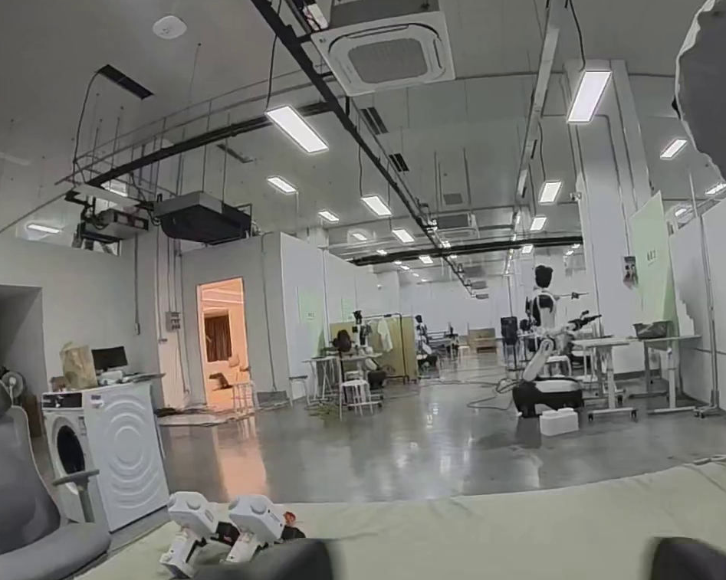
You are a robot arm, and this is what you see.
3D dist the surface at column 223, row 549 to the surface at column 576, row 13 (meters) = 6.5
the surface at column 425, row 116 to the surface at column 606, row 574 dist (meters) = 8.0
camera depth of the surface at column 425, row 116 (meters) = 7.6
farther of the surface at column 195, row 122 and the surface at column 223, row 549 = surface at column 195, row 122
